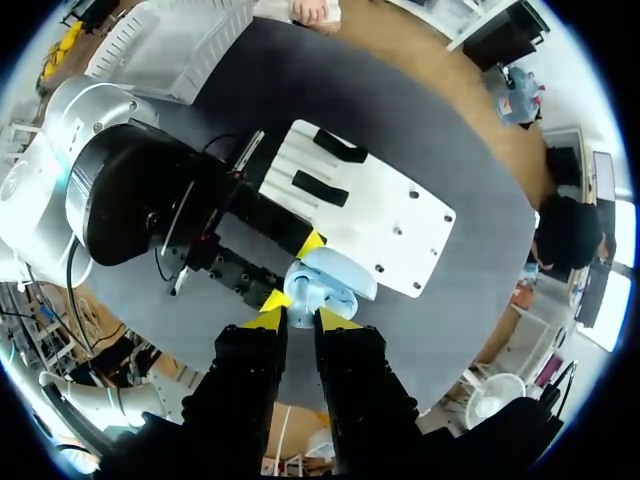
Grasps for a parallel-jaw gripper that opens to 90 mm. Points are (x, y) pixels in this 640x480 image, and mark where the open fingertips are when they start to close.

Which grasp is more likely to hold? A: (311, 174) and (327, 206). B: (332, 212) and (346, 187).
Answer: B

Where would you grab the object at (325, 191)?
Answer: [[310, 204], [324, 175]]

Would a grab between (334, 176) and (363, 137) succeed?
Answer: Yes

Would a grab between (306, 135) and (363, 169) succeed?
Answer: Yes

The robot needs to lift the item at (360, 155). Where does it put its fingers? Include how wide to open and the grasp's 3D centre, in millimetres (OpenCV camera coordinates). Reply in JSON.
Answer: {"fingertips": [[330, 163], [344, 137]], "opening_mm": 42, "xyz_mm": [38, -109, 261]}

